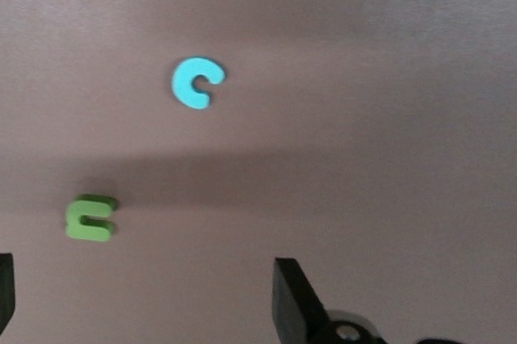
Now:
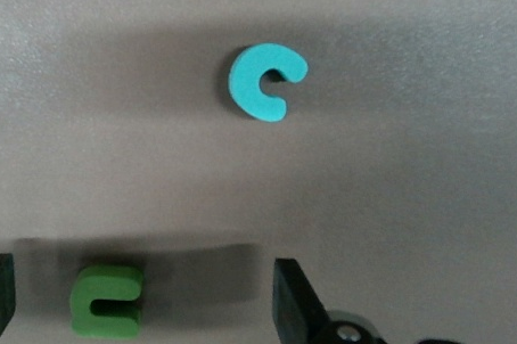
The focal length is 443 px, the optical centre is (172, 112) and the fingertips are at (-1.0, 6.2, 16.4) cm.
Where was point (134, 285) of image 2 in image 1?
[108, 208]
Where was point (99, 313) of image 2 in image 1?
[85, 224]
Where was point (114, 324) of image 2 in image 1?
[95, 230]
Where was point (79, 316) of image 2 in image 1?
[71, 224]
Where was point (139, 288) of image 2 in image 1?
[112, 209]
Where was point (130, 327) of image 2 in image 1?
[104, 233]
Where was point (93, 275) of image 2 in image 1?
[80, 200]
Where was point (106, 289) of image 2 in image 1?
[89, 209]
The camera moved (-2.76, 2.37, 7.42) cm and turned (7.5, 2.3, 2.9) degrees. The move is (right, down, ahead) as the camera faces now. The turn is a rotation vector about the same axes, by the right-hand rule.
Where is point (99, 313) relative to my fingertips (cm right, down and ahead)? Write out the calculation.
Same point in image 1: (85, 224)
Lens distortion: small
Corrected for the turn = (85, 224) rotated by (-7.5, -2.3, -2.9) degrees = (70, 295)
Shift in x = 70 - 99 = -29 px
Pixels from centre = 70 - 172 = -102 px
Depth = (focal length × move right - pixels from centre × move ahead) / shift = (443 × (-2.76) - (-102) × 7.42) / (-29) = (-1222.68 - (-756.84)) / (-29) = -465.84 / (-29) = 16.1 cm
Right of the camera = (x - centre x) × depth / focal length = (99 - 172) × 16.1 / 443 = -2.7 cm
Down from the camera = (y - centre y) × depth / focal length = (313 - 112) × 16.1 / 443 = 7.3 cm
Offset = (right, down, depth) - fingertips = (-2.7, 7.3, 16.1) - (-1.0, 6.2, 16.4) = (-1.7, 1.1, -0.3) cm
Is that point where the fingertips would close? maybe
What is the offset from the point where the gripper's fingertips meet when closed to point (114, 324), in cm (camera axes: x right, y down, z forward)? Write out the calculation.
Same point in image 1: (95, 230)
Lens distortion: small
Corrected for the turn = (95, 230) rotated by (-7.5, -2.3, -2.9) degrees = (80, 300)
Shift in x = 80 - 114 = -34 px
Pixels from centre = 80 - 172 = -92 px
Depth = (focal length × move right - pixels from centre × move ahead) / shift = (443 × (-2.76) - (-92) × 7.42) / (-34) = (-1222.68 - (-682.64)) / (-34) = -540.04 / (-34) = 15.9 cm
Right of the camera = (x - centre x) × depth / focal length = (114 - 172) × 15.9 / 443 = -2.1 cm
Down from the camera = (y - centre y) × depth / focal length = (324 - 112) × 15.9 / 443 = 7.6 cm
Offset = (right, down, depth) - fingertips = (-2.1, 7.6, 15.9) - (-1.0, 6.2, 16.4) = (-1.1, 1.4, -0.5) cm
Is that point where the fingertips would close? maybe
